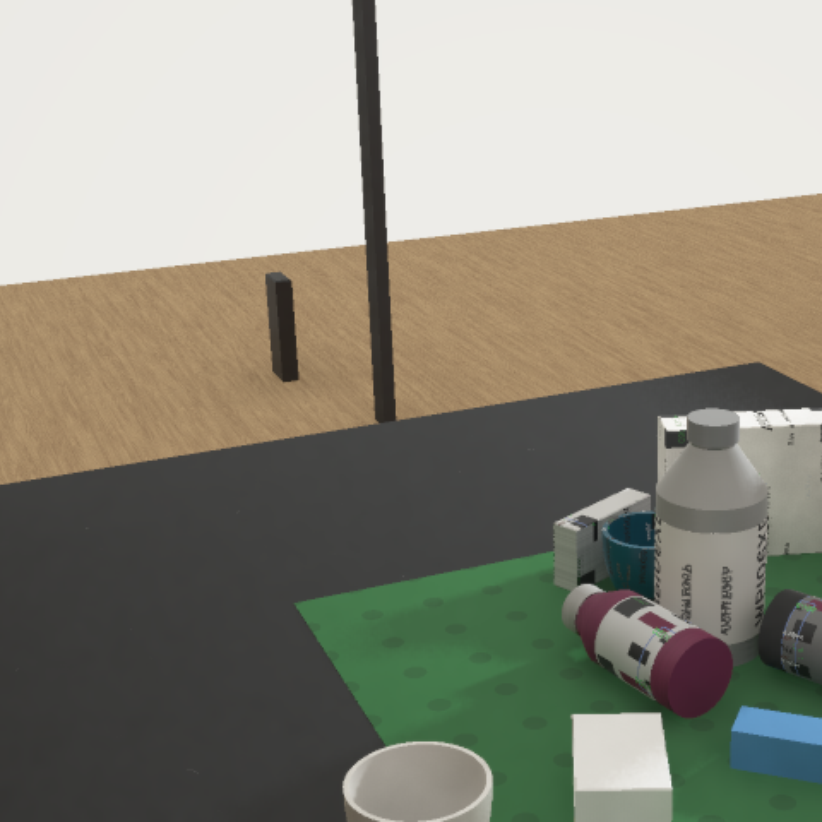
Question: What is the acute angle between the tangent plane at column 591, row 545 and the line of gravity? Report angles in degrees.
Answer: 0

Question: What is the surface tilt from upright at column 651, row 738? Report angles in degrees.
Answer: 90

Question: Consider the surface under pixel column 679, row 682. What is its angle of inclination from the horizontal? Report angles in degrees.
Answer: 89

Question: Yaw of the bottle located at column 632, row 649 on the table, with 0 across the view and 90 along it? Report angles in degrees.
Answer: 59

